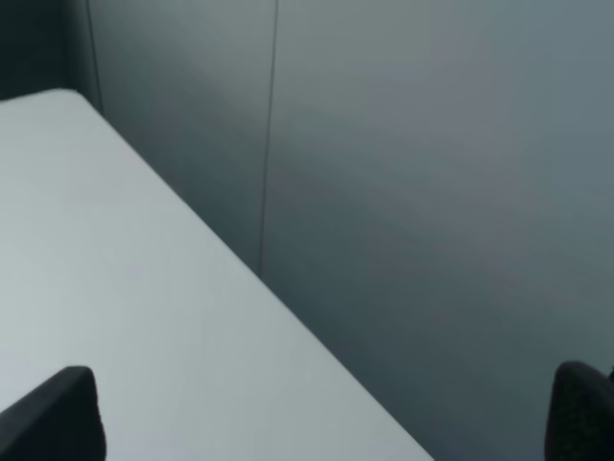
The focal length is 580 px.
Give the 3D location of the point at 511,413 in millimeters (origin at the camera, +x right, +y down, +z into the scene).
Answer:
(168, 150, 488)

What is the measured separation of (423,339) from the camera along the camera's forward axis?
1.792 feet

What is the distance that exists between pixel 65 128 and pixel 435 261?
0.40m

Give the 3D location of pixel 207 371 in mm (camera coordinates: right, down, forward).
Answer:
(-71, 97, 407)

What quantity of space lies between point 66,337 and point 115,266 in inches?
2.82

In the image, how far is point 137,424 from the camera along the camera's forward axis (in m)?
0.38

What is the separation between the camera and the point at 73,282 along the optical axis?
0.46 metres

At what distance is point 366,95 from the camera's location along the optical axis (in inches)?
19.50

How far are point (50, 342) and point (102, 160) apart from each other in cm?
21.4

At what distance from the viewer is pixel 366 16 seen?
0.46m

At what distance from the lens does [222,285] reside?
464 mm

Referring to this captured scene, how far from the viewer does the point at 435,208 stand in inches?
18.92

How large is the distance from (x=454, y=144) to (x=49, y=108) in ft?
1.43

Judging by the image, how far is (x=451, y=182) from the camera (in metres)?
0.46

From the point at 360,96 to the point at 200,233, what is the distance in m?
0.18

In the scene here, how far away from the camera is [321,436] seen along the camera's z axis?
1.239ft

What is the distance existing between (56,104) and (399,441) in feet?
1.65

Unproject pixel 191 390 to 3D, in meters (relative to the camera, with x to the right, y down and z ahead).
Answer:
(-0.079, 0.106, 0.395)
